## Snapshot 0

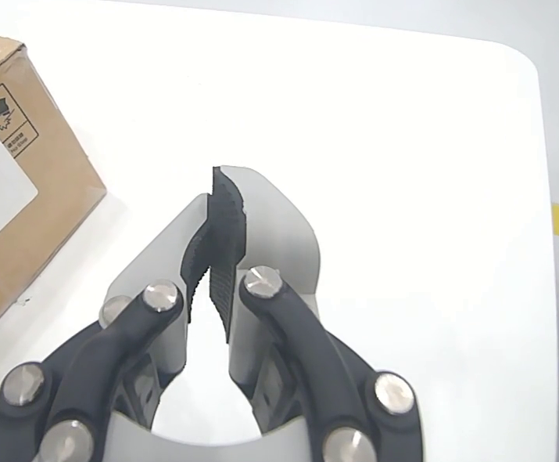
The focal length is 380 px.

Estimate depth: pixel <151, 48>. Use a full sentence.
Pixel <151, 48> appears at a camera distance of 46.7 centimetres.
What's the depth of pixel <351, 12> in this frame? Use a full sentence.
Seen from the camera, pixel <351, 12> lies at a depth of 155.0 centimetres.
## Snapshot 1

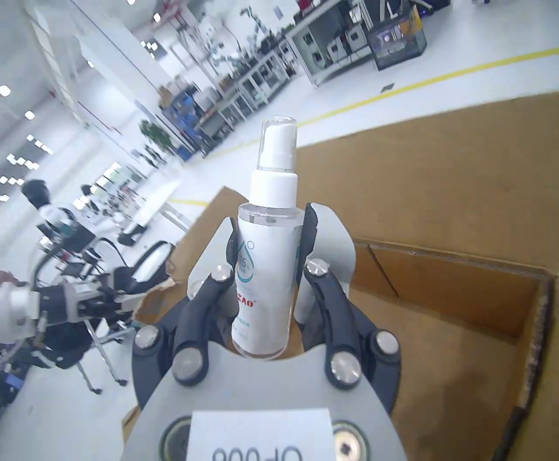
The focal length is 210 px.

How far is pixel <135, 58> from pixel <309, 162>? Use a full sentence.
distance from pixel <135, 58> to pixel <309, 162> is roughly 721.8 centimetres
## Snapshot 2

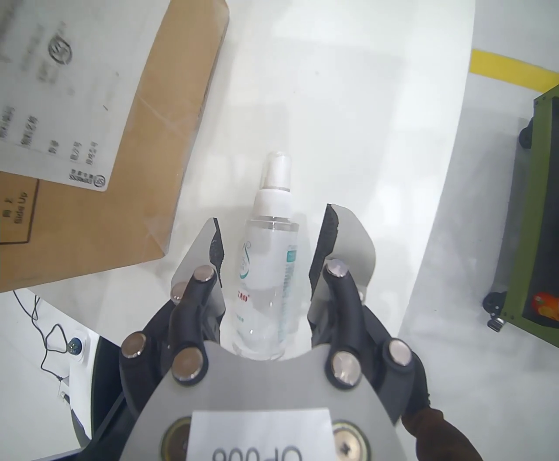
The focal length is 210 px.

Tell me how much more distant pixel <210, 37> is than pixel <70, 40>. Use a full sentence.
Depth-wise, pixel <210, 37> exceeds pixel <70, 40> by 8.2 centimetres.
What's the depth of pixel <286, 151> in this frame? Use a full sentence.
By my estimate, pixel <286, 151> is 17.2 centimetres from the camera.
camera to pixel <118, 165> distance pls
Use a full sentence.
In this image, the depth of pixel <118, 165> is roughly 12.8 centimetres.
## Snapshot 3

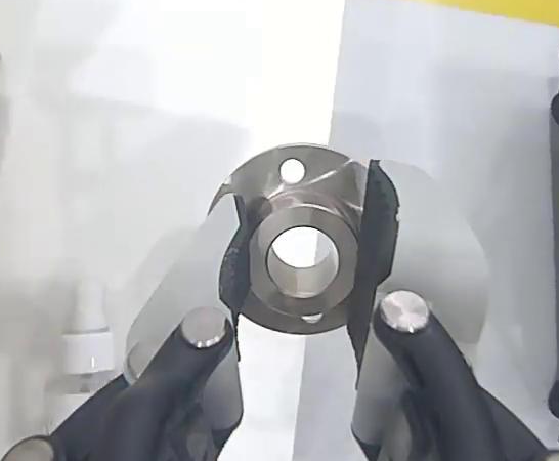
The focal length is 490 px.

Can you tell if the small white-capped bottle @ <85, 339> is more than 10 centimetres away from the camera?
yes
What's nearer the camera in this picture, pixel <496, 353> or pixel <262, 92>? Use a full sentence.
Between pixel <262, 92> and pixel <496, 353>, the nearer to the camera turns out to be pixel <262, 92>.
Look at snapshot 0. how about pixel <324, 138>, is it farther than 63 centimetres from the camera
no
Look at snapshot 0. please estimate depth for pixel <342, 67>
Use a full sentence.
The distance between the lens and pixel <342, 67> is 44.0 centimetres.
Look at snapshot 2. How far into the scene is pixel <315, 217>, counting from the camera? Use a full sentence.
The image puts pixel <315, 217> at a depth of 16.7 centimetres.
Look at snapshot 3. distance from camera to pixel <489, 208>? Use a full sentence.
The estimated depth of pixel <489, 208> from the camera is 93.6 centimetres.
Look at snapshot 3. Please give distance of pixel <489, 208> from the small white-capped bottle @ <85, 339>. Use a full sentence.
Measured in 3D, the distance from pixel <489, 208> to the small white-capped bottle @ <85, 339> is 83.7 centimetres.
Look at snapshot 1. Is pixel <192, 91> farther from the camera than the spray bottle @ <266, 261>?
yes
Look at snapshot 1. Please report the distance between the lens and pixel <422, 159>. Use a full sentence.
Relative to the camera, pixel <422, 159> sits at a depth of 16.3 centimetres.
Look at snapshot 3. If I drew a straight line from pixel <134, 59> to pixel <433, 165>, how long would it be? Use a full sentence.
Measured point to point, pixel <134, 59> and pixel <433, 165> are 74.5 centimetres apart.
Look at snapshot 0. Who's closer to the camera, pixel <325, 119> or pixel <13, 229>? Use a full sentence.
The nearer to the camera, of pixel <325, 119> and pixel <13, 229>, is pixel <13, 229>.
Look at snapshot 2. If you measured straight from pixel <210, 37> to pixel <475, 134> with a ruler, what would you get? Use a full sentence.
The distance from pixel <210, 37> to pixel <475, 134> is 91.4 centimetres.
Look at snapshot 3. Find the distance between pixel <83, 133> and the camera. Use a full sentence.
Measured from the camera, pixel <83, 133> is 29.5 centimetres away.
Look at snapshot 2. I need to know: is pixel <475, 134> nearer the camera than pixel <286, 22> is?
no
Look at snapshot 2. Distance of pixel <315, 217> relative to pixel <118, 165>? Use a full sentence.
Pixel <315, 217> lies at a distance from pixel <118, 165> of about 13.9 centimetres.
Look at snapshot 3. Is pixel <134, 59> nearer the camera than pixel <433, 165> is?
yes
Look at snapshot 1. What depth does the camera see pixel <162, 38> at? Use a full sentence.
The depth of pixel <162, 38> is 572.8 centimetres.
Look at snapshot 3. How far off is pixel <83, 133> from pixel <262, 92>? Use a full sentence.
In the real scene, pixel <262, 92> and pixel <83, 133> are separated by 10.9 centimetres, point to point.
